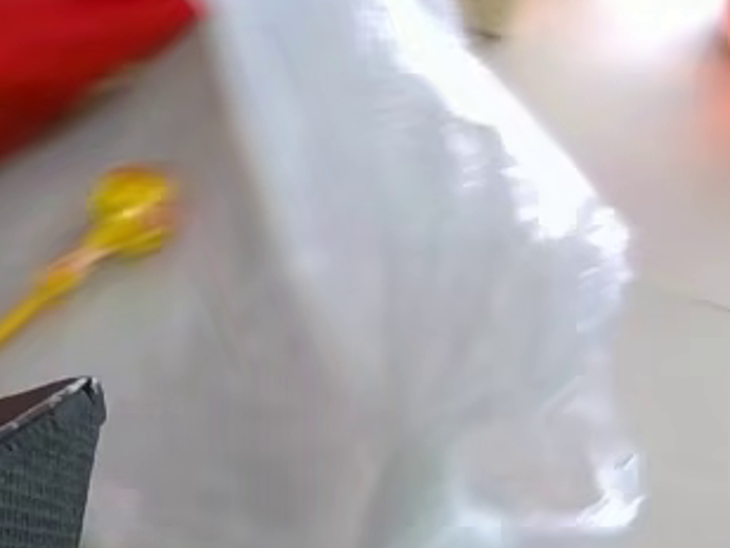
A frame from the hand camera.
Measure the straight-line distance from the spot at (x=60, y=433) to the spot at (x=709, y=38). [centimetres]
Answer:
32.4 cm
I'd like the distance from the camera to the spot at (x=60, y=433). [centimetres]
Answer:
8.7 cm
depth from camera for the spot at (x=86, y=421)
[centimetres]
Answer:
9.6 cm
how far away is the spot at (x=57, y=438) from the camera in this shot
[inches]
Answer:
3.4 in
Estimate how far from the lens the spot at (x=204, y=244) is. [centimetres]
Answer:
21.8 cm
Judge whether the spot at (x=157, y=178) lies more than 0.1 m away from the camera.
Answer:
yes
